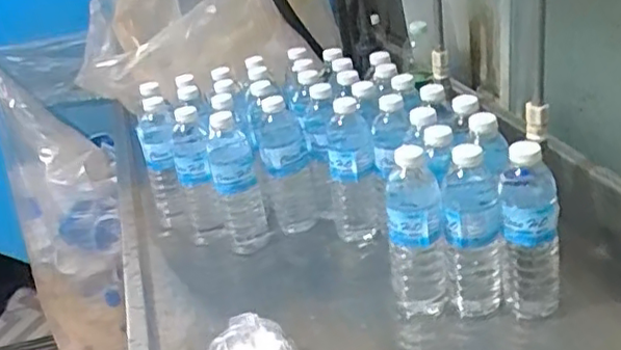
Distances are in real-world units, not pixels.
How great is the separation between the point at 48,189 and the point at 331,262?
1.202 metres

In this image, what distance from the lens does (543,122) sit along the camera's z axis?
789 mm

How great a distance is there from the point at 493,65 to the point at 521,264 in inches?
26.16

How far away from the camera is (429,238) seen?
2.414ft

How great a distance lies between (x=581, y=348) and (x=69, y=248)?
4.905 ft

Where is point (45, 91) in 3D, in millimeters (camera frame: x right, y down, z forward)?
(-787, -247, 1944)

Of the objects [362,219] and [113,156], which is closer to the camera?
[362,219]

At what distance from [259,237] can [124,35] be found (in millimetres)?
526

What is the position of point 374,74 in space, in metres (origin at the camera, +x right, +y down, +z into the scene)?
(0.096, -0.150, 0.981)

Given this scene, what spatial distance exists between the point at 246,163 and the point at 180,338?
0.253m

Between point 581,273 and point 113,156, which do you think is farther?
point 113,156

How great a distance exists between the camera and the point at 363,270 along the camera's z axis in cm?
89.7

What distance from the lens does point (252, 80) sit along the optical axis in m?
1.002

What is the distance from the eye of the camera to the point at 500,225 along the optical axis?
72.0cm

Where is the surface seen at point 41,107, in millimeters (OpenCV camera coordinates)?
(-843, -211, 2050)

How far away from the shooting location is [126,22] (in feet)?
4.880

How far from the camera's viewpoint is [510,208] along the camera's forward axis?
70.3 centimetres

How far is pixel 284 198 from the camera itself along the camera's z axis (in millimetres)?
988

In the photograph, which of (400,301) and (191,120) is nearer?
(400,301)

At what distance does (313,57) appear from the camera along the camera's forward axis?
3.518 ft

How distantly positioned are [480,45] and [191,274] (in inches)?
29.31

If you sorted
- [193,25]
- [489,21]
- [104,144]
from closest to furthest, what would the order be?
1. [193,25]
2. [489,21]
3. [104,144]

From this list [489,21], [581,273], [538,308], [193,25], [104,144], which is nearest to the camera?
[538,308]
